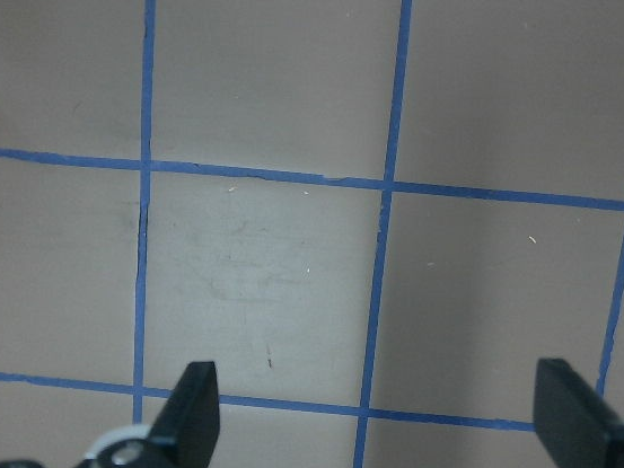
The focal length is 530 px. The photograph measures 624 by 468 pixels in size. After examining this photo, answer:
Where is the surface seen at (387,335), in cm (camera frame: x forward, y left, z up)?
(53.4, -7.7, -10.4)

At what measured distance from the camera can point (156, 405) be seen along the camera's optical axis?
1.848 ft

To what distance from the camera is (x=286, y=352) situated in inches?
21.45

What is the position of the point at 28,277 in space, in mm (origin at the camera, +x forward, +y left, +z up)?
(554, 290, -45)

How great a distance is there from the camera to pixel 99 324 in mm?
555

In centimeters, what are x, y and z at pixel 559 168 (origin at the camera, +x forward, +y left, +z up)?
(49.8, -23.8, 6.3)

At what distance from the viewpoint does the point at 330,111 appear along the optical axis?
0.507 meters

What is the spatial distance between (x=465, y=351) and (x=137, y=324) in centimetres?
33.8

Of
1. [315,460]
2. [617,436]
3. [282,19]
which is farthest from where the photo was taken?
[315,460]

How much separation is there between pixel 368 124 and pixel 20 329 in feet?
1.364

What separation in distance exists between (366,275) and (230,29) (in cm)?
26.9

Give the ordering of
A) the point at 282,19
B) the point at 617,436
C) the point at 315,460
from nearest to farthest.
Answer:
the point at 617,436 < the point at 282,19 < the point at 315,460

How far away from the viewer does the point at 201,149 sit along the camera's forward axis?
20.54 inches

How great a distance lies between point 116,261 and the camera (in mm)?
544

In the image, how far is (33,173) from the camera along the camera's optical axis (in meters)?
0.538

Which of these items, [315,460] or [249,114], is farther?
[315,460]

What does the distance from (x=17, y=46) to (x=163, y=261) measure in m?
0.246

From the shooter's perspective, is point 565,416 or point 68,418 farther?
point 68,418

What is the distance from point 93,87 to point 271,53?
17.6 cm

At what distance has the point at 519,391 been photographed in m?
0.533

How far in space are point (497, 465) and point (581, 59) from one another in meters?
0.417

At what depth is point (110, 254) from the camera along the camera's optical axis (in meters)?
0.544

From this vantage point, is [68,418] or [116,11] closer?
[116,11]
